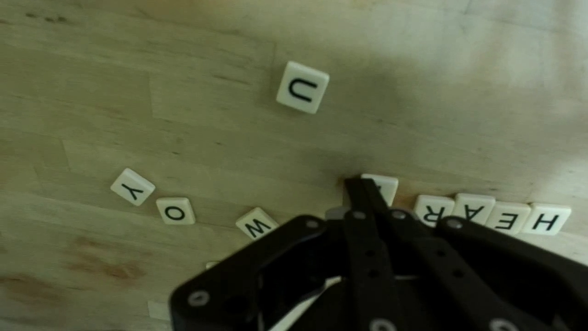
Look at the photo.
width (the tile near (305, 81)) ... 1.9 centimeters
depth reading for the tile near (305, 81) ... 14.2 centimeters
